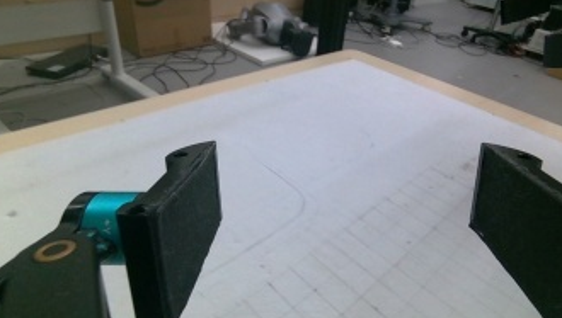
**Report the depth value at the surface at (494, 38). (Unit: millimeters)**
3095 mm or so.

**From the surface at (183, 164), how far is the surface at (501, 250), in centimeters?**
Straight line: 8.1 cm.

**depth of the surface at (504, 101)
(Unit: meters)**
Close to 2.112 m.

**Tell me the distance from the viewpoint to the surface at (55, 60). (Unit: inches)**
81.6 in.

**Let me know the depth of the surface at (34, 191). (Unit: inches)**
Roughly 12.4 in.

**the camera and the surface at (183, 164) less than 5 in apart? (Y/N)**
Y.

